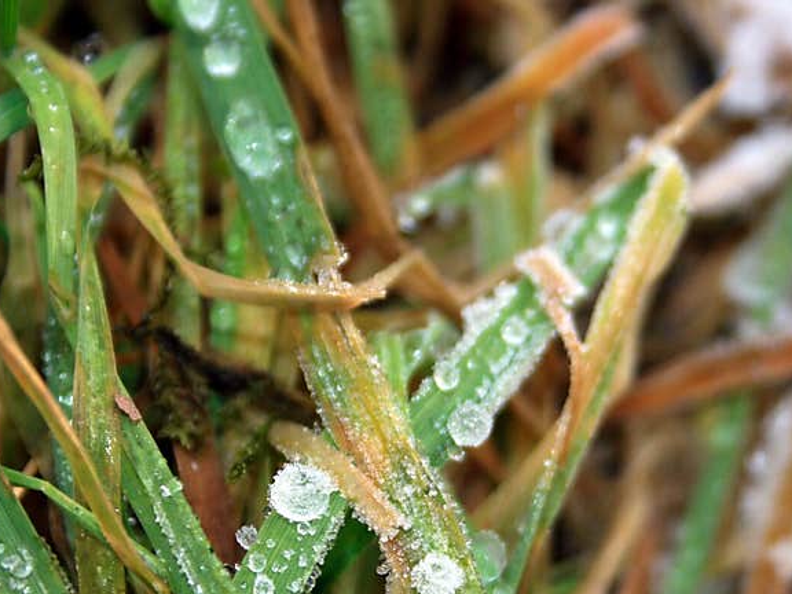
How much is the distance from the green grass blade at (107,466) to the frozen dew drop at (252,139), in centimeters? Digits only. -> 2.7
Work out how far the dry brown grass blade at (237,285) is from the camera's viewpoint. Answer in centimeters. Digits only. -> 11.1
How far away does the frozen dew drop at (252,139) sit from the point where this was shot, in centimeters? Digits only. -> 11.6
